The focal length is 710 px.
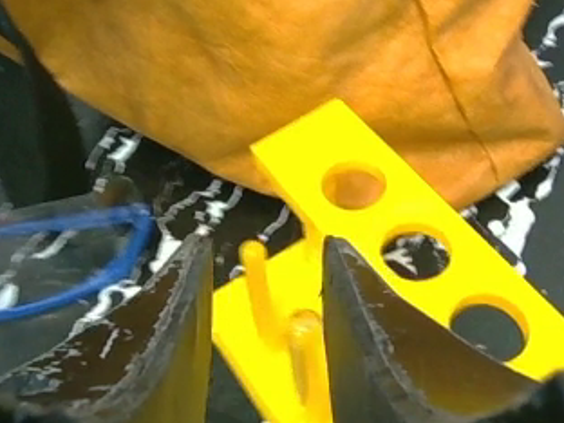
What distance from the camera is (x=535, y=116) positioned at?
0.31 metres

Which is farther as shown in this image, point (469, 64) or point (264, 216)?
point (264, 216)

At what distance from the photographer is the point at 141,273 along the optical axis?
1.075 feet

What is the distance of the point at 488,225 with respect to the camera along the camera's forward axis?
12.89 inches

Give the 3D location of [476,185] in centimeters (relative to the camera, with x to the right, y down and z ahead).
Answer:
(8.9, -1.2, 32.4)

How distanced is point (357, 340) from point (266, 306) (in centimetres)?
17.1

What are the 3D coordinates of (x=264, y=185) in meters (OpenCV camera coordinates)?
(-0.008, -0.013, 0.331)

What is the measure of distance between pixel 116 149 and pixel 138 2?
0.11 meters

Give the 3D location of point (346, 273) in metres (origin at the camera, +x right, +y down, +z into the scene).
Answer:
(0.011, 0.010, 0.119)

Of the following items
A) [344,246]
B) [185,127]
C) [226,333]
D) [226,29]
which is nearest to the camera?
[344,246]

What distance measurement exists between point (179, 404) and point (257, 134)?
21.6 centimetres

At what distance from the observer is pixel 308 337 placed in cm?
21.8

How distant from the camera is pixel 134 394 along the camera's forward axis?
73mm

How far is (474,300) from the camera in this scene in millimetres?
211

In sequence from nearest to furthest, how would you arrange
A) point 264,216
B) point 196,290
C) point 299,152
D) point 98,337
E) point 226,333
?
point 98,337
point 196,290
point 299,152
point 226,333
point 264,216

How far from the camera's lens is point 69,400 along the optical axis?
0.234ft

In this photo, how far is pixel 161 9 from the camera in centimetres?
27.9

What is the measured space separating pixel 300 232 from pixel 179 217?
0.06 metres

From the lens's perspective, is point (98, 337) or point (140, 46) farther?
point (140, 46)

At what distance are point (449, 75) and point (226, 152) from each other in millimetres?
104

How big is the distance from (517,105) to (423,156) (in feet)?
0.15

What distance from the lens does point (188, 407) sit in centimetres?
10.5

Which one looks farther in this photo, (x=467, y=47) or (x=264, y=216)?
(x=264, y=216)
